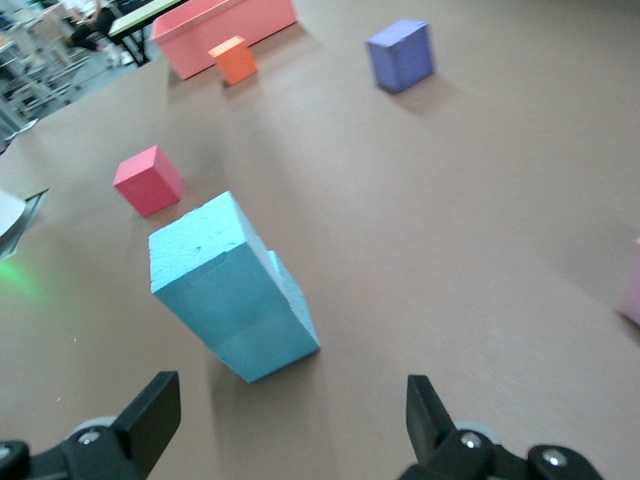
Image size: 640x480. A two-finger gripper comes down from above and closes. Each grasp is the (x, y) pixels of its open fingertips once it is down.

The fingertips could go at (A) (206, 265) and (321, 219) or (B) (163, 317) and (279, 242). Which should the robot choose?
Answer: B

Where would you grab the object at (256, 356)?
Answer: [[161, 305], [278, 227]]

